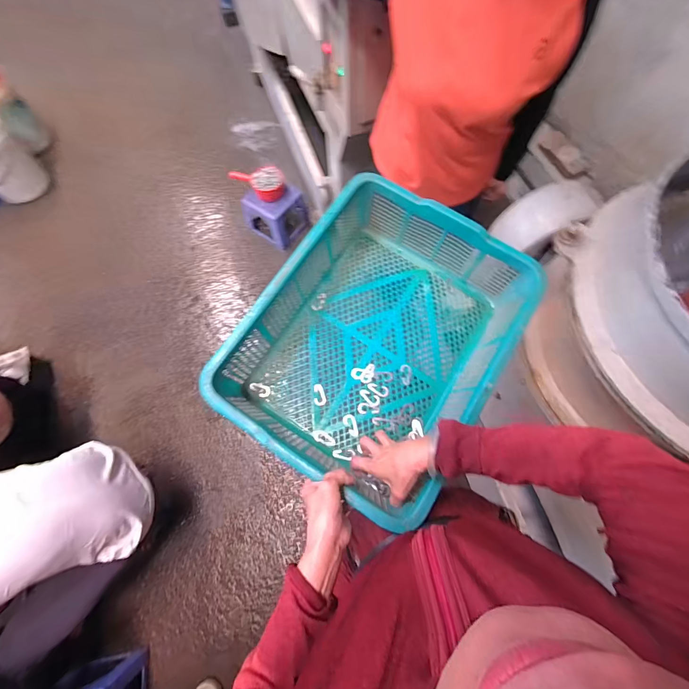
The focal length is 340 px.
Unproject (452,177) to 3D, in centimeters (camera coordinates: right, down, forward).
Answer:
(27.8, -42.8, 86.4)

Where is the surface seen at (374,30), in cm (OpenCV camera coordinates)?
(7.1, -74.5, 80.0)

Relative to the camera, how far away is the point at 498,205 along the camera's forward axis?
1.064 metres

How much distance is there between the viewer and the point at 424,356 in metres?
0.633

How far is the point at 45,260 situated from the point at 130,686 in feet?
6.033

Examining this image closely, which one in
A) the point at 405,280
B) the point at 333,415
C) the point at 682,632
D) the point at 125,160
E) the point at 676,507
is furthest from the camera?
the point at 125,160

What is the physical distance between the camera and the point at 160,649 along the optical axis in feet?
3.974

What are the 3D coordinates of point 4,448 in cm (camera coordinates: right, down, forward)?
(-111.6, 34.1, 110.4)

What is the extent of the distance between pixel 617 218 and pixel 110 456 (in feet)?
4.625

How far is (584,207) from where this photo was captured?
775 millimetres

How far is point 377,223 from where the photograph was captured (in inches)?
26.11

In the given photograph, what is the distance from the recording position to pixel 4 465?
3.607 ft

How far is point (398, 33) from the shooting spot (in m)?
0.659

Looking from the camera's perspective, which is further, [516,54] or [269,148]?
[269,148]

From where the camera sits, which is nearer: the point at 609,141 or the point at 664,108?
the point at 664,108

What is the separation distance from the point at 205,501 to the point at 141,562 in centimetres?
30.0

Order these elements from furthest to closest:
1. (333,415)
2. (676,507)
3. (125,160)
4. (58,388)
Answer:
(125,160) → (58,388) → (333,415) → (676,507)

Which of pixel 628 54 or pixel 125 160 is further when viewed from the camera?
pixel 125 160

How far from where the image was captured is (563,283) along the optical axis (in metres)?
0.611

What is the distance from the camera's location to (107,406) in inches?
58.80

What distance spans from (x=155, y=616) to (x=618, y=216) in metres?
1.800

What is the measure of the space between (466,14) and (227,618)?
71.66 inches

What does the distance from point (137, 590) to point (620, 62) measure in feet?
9.278
